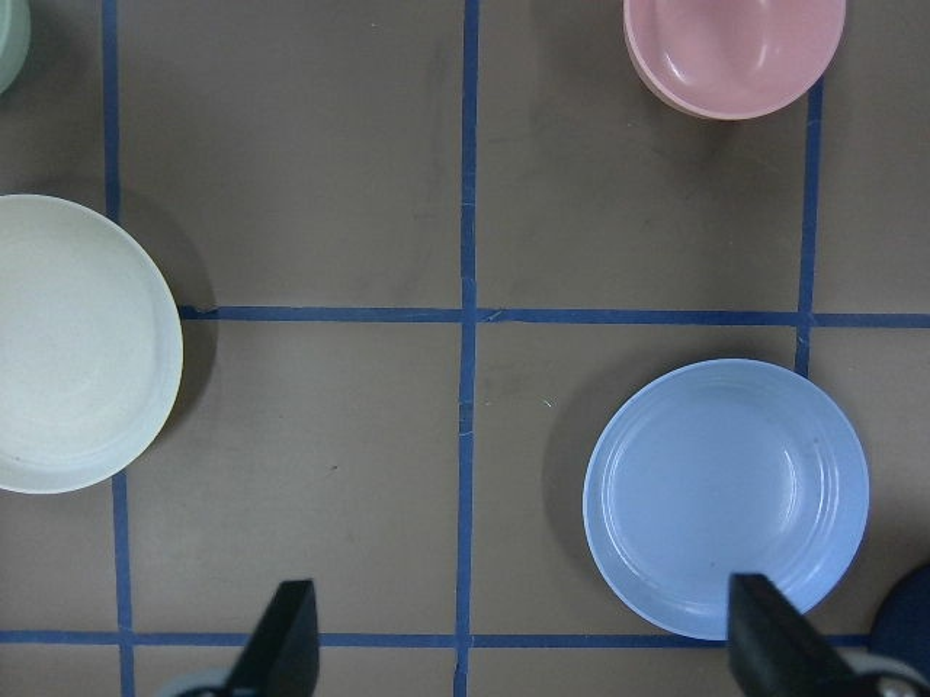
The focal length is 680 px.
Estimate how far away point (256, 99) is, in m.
0.458
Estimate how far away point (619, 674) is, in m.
0.501
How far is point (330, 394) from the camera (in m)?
0.477
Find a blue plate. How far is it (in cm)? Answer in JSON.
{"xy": [727, 498], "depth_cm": 48.7}
